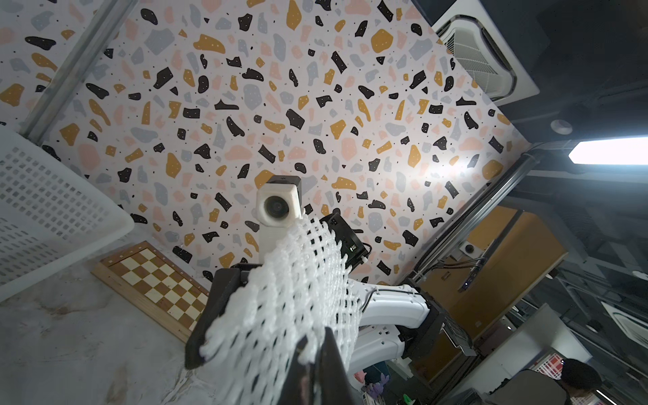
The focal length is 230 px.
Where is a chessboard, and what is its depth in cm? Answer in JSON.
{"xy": [138, 272], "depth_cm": 44.6}
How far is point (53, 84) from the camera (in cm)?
52.5
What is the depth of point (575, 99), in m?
1.715
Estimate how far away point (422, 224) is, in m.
0.719
